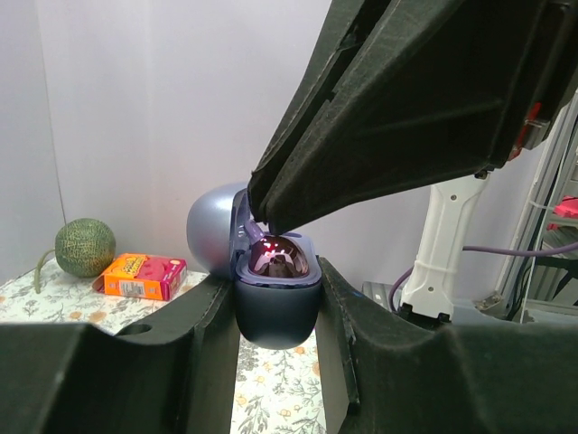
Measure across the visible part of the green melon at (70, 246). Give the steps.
Actual span ≈ 10.8 cm
Edges: (65, 225), (78, 276)
Apparent span = √((78 - 65)² + (276 - 225)²) = 53 px
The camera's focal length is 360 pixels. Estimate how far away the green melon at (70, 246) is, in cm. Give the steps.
Depth = focal length · actual span / apparent span = 360 · 10.8 / 53 = 73.4 cm
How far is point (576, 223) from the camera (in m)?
1.26
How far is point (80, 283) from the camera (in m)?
0.73
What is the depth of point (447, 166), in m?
0.12
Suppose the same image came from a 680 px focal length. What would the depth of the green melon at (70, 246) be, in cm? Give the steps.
Depth = focal length · actual span / apparent span = 680 · 10.8 / 53 = 138.6 cm
